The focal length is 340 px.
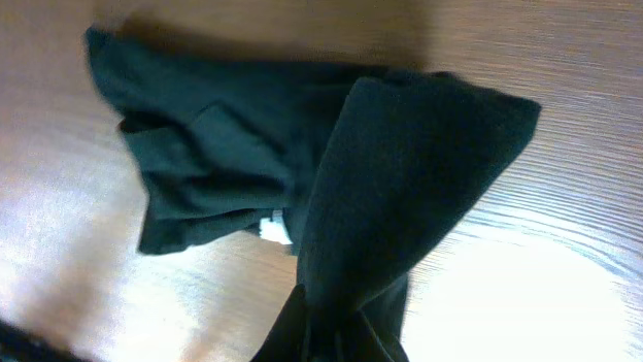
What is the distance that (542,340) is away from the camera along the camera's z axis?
22.5 centimetres

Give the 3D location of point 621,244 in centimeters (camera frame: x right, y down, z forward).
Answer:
(17.1, 3.6, 18.9)

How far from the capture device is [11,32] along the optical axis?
27.6cm

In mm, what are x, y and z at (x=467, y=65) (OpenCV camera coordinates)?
(80, -63, 182)

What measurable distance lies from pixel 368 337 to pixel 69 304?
47.5 centimetres

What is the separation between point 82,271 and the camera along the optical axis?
1.199 ft

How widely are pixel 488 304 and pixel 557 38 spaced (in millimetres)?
168

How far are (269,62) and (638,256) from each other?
0.246m

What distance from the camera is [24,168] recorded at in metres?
0.334

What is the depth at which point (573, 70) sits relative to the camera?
16.8 cm

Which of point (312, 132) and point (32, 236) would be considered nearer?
point (312, 132)

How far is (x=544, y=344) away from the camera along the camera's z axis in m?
0.226

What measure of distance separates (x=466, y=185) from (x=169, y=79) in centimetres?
21.5

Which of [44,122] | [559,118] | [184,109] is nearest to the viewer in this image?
[559,118]

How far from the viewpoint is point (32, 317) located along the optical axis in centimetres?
43.9

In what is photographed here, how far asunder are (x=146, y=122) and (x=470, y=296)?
27.1 centimetres

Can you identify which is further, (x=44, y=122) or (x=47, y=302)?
(x=47, y=302)

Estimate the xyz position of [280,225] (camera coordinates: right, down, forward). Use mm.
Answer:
(-30, 32, 244)

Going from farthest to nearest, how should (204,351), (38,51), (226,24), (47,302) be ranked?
(47,302)
(204,351)
(38,51)
(226,24)

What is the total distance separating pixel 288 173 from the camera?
0.227 metres

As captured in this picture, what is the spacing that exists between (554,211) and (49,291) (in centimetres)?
52.3

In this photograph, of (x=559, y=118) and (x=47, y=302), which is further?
(x=47, y=302)

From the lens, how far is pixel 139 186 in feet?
0.957
